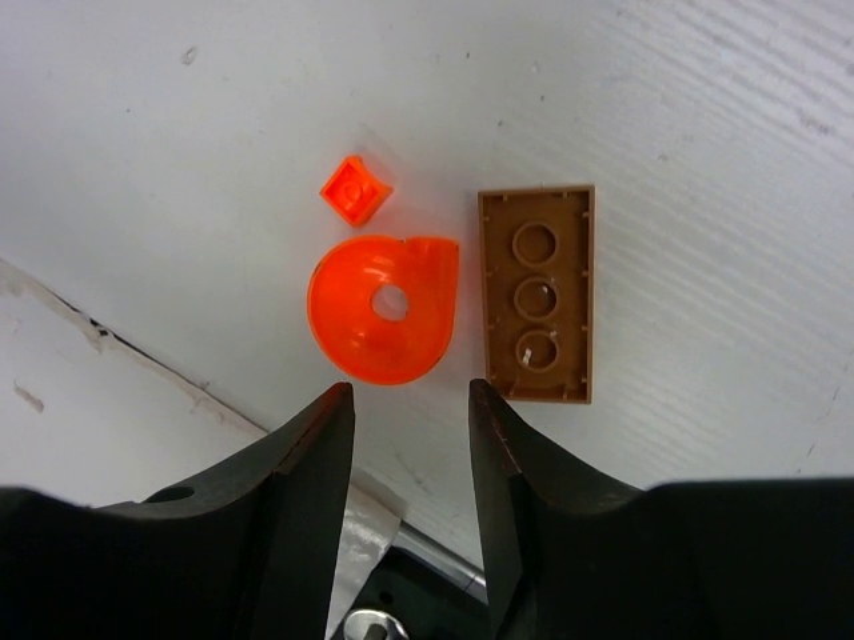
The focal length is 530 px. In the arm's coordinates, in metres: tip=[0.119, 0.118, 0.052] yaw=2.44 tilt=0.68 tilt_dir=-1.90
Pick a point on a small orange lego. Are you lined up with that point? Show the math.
Small orange lego: at (354, 192)
Going straight down, the gripper lands at: (433, 366)
Gap right in the picture ≈ -0.024 m
Gap up in the picture ≈ 0.055 m
Picture right, in the arm's axes = (cos(yaw), sin(yaw)) = (cos(2.44), sin(2.44)) = (-0.764, 0.645)
Picture up, in the arm's axes = (-sin(yaw), cos(yaw)) = (-0.645, -0.764)
Move = gap right × picture right + gap up × picture up = -0.024 × (-0.764, 0.645) + 0.055 × (-0.645, -0.764) = (-0.017, -0.058) m
Goal = tip + move = (0.119, 0.118) + (-0.017, -0.058) = (0.102, 0.060) m
Distance to move = √((-0.017)² + (-0.058)²) = 0.060 m
Lined up (within 0.02 m)? 0.060 ≥ 0.02, so no
